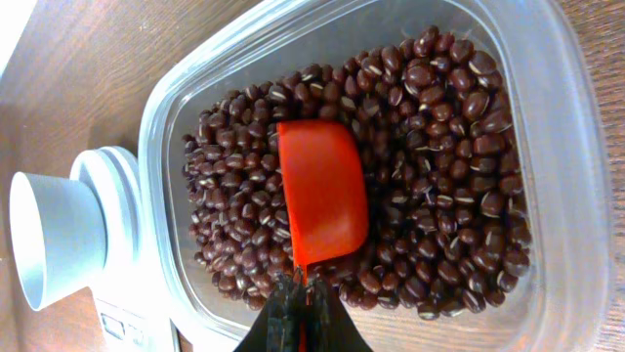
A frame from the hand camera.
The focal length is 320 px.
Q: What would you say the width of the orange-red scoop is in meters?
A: About 0.025 m.
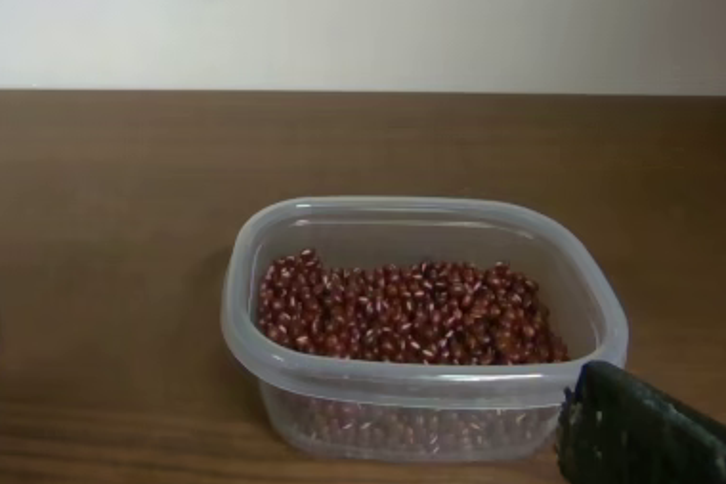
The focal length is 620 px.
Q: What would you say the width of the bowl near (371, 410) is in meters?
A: About 0.156 m.
